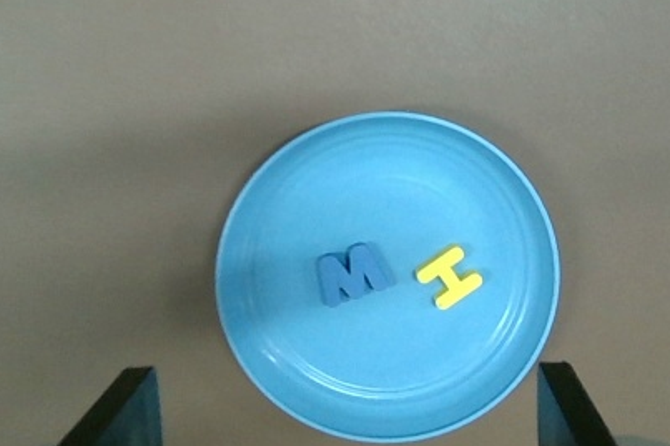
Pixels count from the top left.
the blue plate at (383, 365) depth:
39.3 centimeters
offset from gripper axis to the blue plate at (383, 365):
right by 0.7 centimeters / down by 10.4 centimeters
